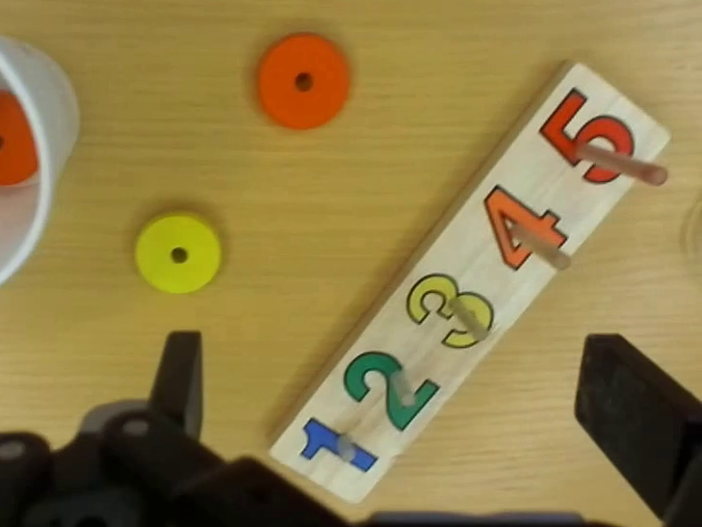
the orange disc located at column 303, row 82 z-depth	29 centimetres
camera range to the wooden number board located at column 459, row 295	32 centimetres
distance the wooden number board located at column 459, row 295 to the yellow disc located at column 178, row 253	12 centimetres
